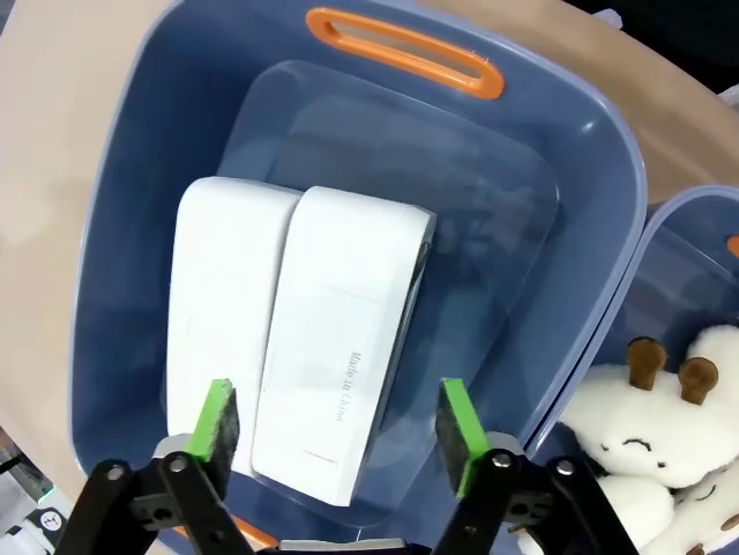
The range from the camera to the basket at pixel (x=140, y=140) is 16 cm.
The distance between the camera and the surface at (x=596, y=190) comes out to 14 cm.
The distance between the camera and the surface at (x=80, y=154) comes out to 27 cm.
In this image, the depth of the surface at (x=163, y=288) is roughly 22 cm.
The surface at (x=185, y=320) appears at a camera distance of 17 cm.
